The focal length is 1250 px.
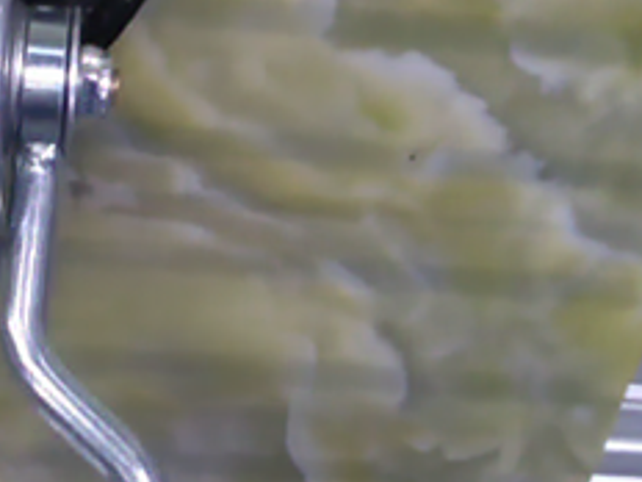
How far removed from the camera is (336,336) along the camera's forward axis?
393 millimetres

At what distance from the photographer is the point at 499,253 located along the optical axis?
1.269 feet

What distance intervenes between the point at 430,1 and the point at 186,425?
0.156 m

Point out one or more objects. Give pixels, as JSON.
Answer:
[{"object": "lever", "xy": [65, 397]}]

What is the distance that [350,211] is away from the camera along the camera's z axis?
370 millimetres

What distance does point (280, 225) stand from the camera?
0.369 metres

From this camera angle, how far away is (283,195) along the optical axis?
363mm

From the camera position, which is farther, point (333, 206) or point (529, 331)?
point (529, 331)

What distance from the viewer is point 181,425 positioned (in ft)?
1.318

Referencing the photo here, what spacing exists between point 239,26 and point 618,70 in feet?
0.352

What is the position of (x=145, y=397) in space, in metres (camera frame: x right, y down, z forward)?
(-0.056, 0.050, 0.393)

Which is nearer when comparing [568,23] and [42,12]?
[42,12]

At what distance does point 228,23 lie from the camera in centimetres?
33.3

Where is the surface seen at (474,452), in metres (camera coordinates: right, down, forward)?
(0.051, 0.071, 0.427)

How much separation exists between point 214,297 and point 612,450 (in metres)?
0.153

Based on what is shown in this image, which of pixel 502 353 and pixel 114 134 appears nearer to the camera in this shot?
pixel 114 134

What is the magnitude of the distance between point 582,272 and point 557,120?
0.179ft

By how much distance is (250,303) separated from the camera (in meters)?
0.381
